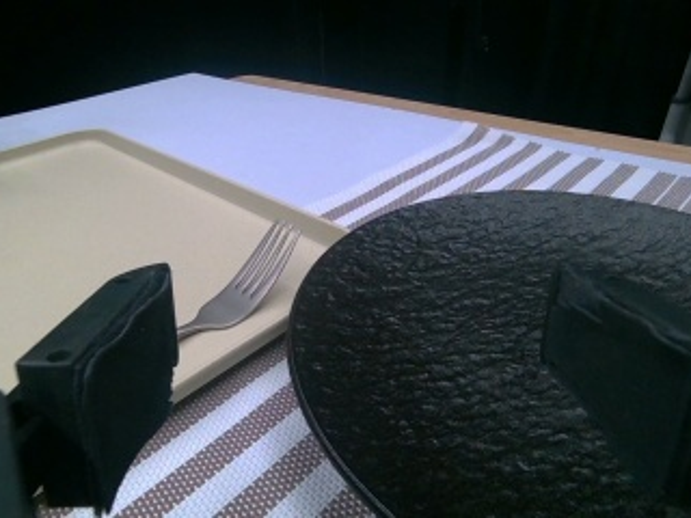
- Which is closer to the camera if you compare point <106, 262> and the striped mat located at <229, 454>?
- Should be the striped mat located at <229, 454>.
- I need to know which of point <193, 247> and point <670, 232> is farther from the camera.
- I think point <193, 247>.
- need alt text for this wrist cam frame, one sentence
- Gripper fingers over a table with a fork on a beige tray beside a round black textured plate on a striped mat.
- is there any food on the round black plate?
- No, there's no food on the plate.
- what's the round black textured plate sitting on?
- The striped mat
